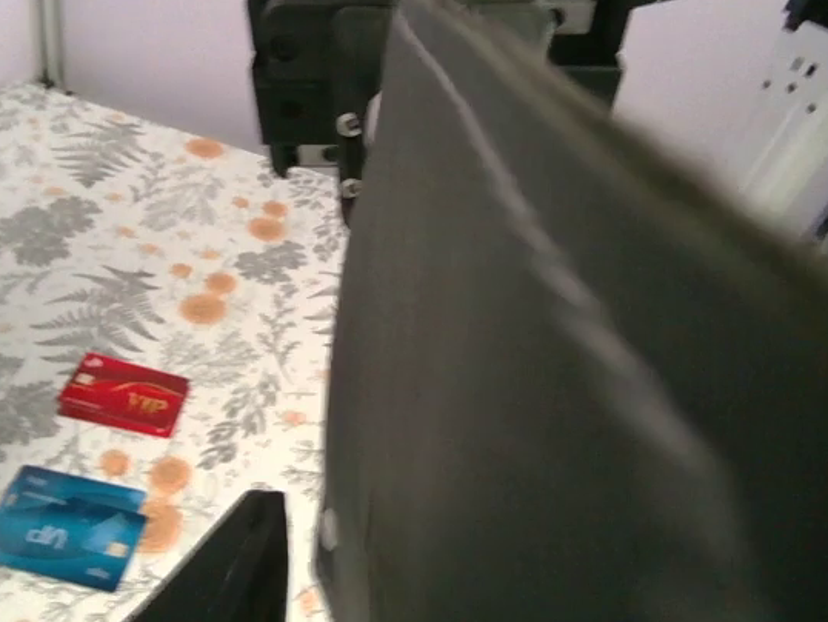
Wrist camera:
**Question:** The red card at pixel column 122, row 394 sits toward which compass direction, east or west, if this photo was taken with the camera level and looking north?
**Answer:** west

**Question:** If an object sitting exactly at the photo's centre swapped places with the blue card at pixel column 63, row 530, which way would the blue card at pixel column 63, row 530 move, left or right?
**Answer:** right

